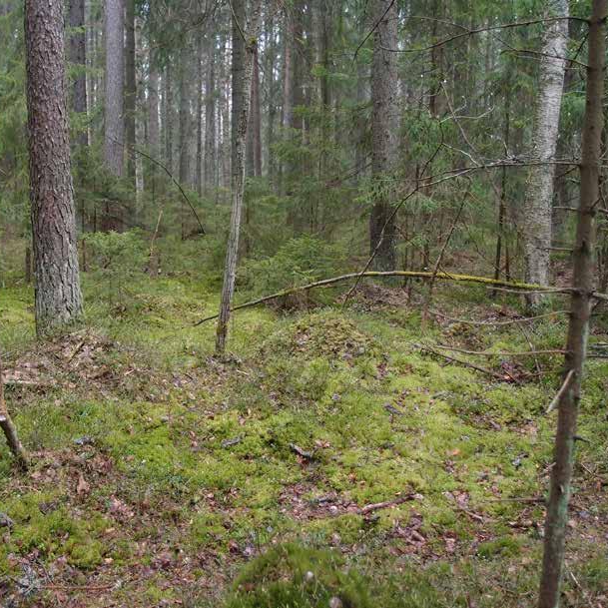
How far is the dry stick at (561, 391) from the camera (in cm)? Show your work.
Edge pixels: (573, 370), (547, 414)
True span: about 23.2 cm
Apparent span = sqrt((573 - 547)^2 + (414 - 370)^2) = 51 px
Focal length: about 520 px
Distance = focal length * true span / apparent span = 520 * 23.2 / 51 = 236.5 cm
